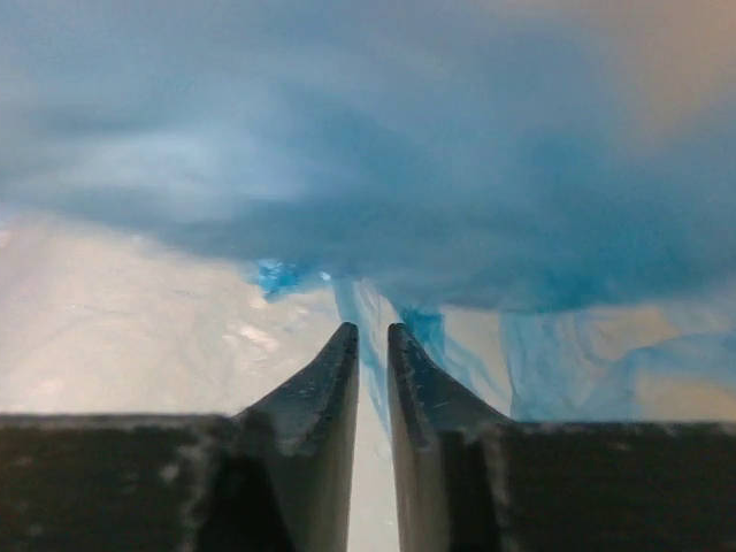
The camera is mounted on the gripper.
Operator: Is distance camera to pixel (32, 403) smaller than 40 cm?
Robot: Yes.
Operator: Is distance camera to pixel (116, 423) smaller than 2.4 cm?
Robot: No.
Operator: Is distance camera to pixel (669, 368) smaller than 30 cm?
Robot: Yes.
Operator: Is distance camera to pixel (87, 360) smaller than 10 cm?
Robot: No.
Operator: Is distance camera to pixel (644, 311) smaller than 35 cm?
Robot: Yes.
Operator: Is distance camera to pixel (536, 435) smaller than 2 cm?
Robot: No.
